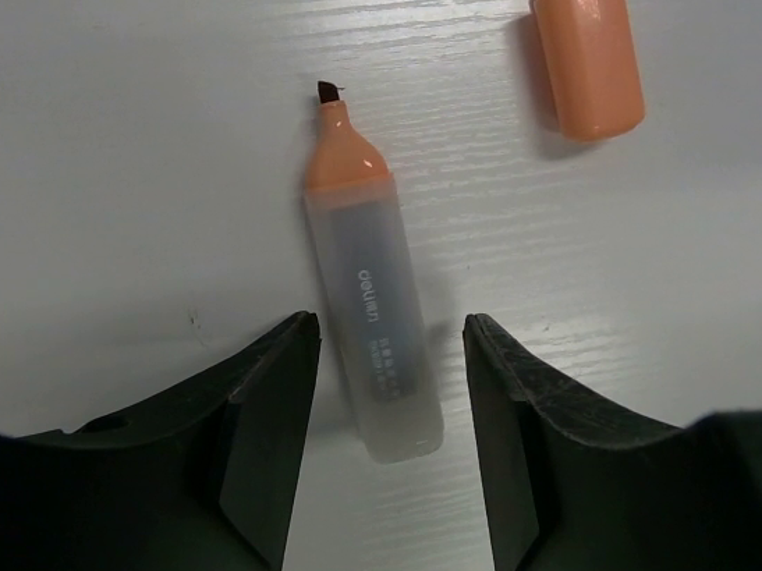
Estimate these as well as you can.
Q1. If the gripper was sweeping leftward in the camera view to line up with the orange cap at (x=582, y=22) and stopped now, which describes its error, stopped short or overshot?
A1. overshot

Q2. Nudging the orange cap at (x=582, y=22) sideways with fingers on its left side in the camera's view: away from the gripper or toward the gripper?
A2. away from the gripper

